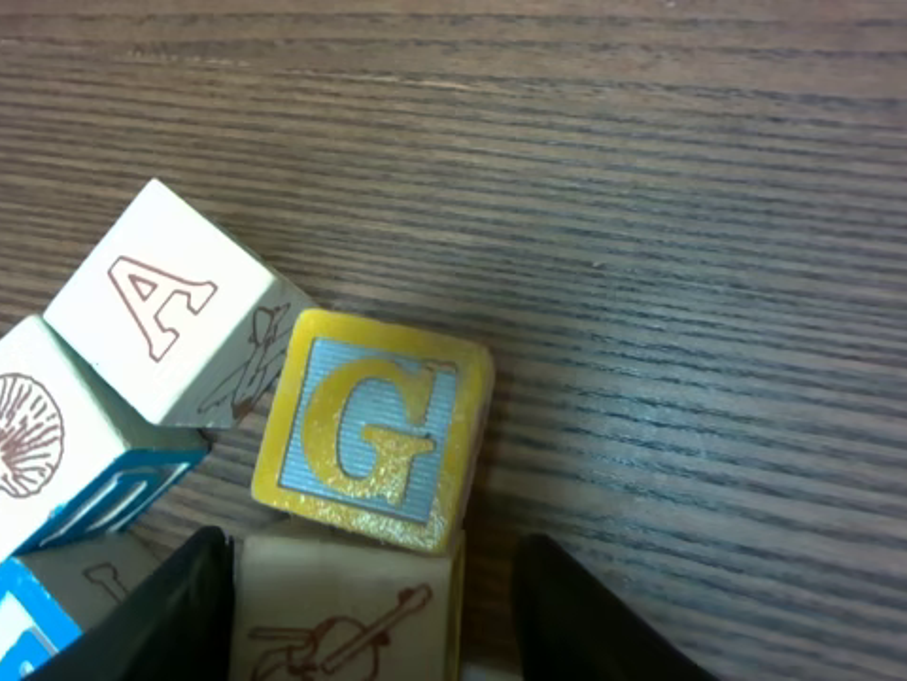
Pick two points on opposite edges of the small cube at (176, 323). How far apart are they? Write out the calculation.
Physical size ~ 3.0 cm
Opposite edges: (122, 392), (240, 244)
Size in the image = sqrt((240 - 122)**2 + (392 - 244)**2) = 189 px
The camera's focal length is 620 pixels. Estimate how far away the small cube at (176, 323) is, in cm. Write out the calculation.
Depth = focal length * physical size / size in the image = 620 * 3.0 / 189 = 9.8 cm
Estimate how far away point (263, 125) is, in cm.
13.5
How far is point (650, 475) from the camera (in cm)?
10.8
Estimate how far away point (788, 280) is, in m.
0.110
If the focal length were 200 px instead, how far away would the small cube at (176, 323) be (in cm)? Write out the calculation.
Depth = focal length * physical size / size in the image = 200 * 3.0 / 189 = 3.2 cm
